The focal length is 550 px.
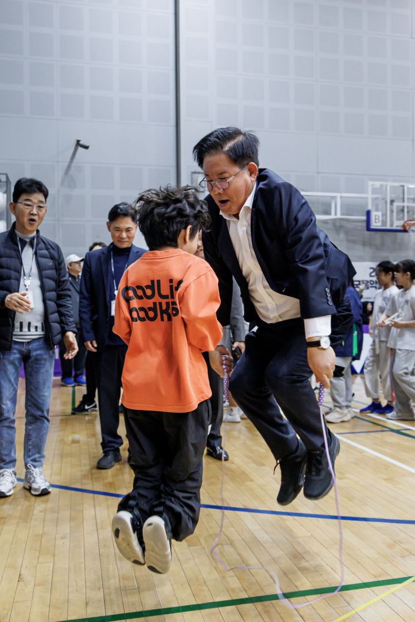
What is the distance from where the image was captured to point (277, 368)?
234 cm

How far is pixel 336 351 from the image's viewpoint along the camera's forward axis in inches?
211

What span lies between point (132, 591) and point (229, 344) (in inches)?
81.3

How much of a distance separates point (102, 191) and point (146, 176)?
2.62 ft

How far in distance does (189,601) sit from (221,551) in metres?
0.47

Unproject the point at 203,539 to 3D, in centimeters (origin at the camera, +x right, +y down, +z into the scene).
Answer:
(-2, 111, 270)

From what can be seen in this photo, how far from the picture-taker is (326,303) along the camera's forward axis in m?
2.20

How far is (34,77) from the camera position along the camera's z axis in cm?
920

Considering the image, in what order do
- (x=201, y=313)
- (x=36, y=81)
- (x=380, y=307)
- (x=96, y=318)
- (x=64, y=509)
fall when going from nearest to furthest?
(x=201, y=313)
(x=64, y=509)
(x=96, y=318)
(x=380, y=307)
(x=36, y=81)

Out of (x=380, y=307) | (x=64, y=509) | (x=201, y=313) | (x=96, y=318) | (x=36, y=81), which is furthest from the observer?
(x=36, y=81)

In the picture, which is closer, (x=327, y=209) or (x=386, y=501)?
(x=386, y=501)

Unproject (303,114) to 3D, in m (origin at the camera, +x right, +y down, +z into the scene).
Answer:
(1.78, -3.66, 10.32)

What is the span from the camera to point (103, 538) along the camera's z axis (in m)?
2.71

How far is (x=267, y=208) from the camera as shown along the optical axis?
7.57ft

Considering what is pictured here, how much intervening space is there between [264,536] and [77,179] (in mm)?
7887

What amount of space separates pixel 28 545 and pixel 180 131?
8212 mm

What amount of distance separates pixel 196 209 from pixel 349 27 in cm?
1008

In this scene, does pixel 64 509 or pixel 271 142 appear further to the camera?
pixel 271 142

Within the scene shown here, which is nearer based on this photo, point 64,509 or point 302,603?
point 302,603

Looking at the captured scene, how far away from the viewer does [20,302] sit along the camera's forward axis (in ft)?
9.97

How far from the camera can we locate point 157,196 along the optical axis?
209 cm

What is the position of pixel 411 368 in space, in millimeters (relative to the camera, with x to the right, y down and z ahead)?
(2003, 568, 5430)

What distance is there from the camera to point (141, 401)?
6.66 ft
